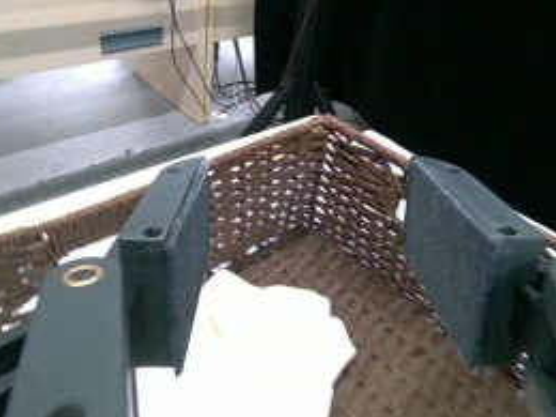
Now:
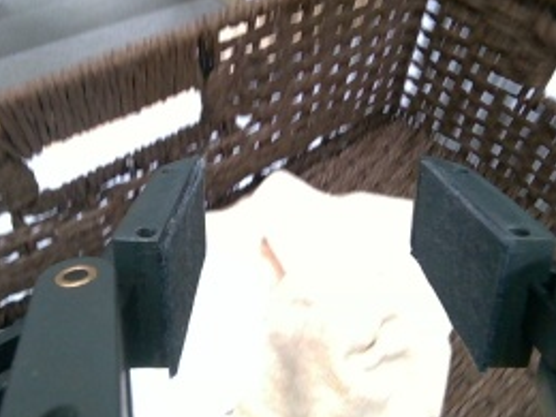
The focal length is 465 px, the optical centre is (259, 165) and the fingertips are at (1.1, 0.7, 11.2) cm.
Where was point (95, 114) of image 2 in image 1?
[103, 231]
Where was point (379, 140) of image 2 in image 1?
[298, 247]
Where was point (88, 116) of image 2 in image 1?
[99, 232]
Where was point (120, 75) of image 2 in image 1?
[122, 208]
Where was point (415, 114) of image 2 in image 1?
[324, 229]
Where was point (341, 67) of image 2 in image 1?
[266, 198]
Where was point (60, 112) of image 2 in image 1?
[84, 230]
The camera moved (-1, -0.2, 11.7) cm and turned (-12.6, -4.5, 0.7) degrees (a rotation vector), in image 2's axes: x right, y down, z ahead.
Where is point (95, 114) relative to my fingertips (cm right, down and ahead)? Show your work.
In image 1: (103, 231)
Lens distortion: small
Without the rotation = (103, 231) rotated by (12.6, 4.5, -0.7) degrees = (144, 129)
Disparity in x = 144 - 95 = 49 px
Pixels from centre = 144 - 259 = -115 px
Depth = (focal length * move right - pixels from centre * move ahead) / disparity = (465 * (-1) - (-115) * 11.7) / 49 = (-465 - (-1345.5)) / 49 = 880.5 / 49 = 18.0 cm
Right of the camera = (x - centre x) * depth / focal length = (95 - 259) * 18.0 / 465 = -6.3 cm
Down from the camera = (y - centre y) * depth / focal length = (114 - 165) * 18.0 / 465 = -2.0 cm
From the fingertips = (right, down, depth) - fingertips = (-6.3, -2.0, 18.0) - (1.1, 0.7, 11.2) = (-7.4, -2.7, 6.8) cm
If I closed now, would that point be between the fingertips? no
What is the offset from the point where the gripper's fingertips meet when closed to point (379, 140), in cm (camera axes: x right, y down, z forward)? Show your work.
In image 1: (298, 247)
Lens distortion: small
Without the rotation = (298, 247) rotated by (12.6, 4.5, -0.7) degrees = (335, 143)
Disparity in x = 335 - 379 = -44 px
Pixels from centre = 335 - 259 = 76 px
Depth = (focal length * move right - pixels from centre * move ahead) / disparity = (465 * (-1) - 76 * 11.7) / (-44) = (-465 - 889.2) / (-44) = -1354.2 / (-44) = 30.8 cm
Right of the camera = (x - centre x) * depth / focal length = (379 - 259) * 30.8 / 465 = 7.9 cm
Down from the camera = (y - centre y) * depth / focal length = (140 - 165) * 30.8 / 465 = -1.7 cm
From the fingertips = (right, down, depth) - fingertips = (7.9, -1.7, 30.8) - (1.1, 0.7, 11.2) = (6.8, -2.4, 19.6) cm
If I closed now, would that point be between the fingertips? no
